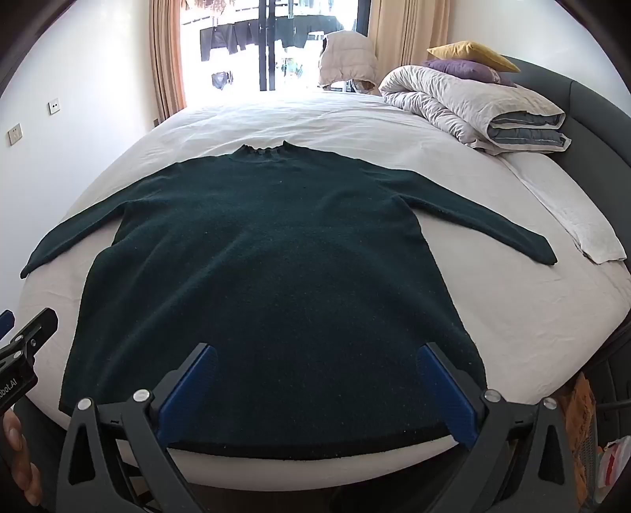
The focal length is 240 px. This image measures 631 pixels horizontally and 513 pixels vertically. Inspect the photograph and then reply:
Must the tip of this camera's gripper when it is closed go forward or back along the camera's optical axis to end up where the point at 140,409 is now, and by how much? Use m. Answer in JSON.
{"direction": "back", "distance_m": 0.074}

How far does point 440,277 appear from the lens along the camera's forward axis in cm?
27.4

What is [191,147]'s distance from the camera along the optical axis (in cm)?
55.4

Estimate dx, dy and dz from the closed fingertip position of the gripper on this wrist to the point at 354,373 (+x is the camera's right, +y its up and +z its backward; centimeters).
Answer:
(3.4, -5.5, -7.4)

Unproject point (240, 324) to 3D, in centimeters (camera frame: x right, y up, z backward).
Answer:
(-7.6, -5.2, -22.9)

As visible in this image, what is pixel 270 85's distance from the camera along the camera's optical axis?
6.798ft

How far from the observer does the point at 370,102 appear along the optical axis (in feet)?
3.642

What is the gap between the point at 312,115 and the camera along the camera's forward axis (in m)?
0.774

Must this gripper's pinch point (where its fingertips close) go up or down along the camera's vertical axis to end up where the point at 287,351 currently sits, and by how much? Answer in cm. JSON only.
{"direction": "down", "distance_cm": 3.7}

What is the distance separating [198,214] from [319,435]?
13.46 inches

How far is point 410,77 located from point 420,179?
3.414 feet

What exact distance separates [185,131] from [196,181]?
19.30 inches

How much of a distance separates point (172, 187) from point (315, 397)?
458 mm

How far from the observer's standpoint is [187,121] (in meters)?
0.780

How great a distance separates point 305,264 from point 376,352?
0.129 meters

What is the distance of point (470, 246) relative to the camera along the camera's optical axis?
33.7 cm

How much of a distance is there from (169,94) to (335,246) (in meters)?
2.676

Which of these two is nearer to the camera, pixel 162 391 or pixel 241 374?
pixel 162 391

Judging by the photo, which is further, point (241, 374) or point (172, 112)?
point (172, 112)

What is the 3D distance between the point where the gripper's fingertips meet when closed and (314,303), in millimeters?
120

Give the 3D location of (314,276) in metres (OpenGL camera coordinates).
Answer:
(-0.002, -0.004, -0.272)

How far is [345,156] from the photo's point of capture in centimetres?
49.1

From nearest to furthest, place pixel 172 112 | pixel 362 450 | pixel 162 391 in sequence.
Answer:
pixel 162 391, pixel 362 450, pixel 172 112

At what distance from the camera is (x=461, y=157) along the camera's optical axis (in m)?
0.629

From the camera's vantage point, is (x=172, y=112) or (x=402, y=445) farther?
(x=172, y=112)

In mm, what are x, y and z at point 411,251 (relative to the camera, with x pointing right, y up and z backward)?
(129, 29, -305)

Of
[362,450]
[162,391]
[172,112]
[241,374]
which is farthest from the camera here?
[172,112]
